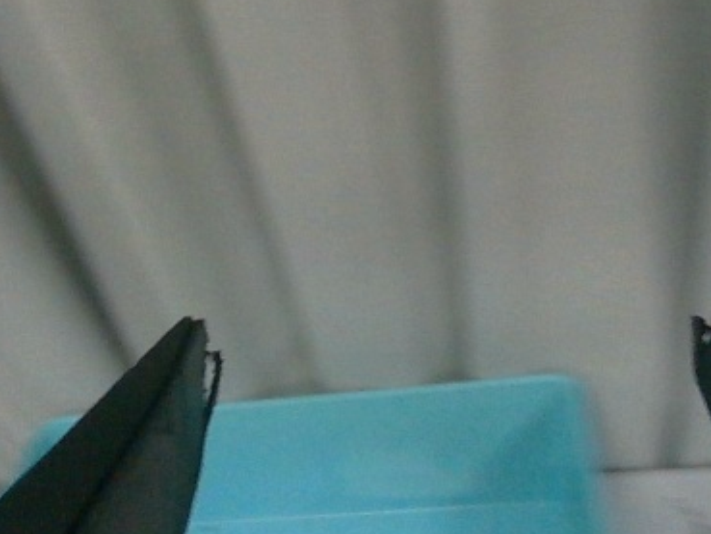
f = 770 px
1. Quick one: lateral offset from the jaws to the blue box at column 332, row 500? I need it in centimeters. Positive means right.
-3
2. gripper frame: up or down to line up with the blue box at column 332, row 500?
down
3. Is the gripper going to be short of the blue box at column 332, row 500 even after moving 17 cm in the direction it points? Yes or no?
Yes
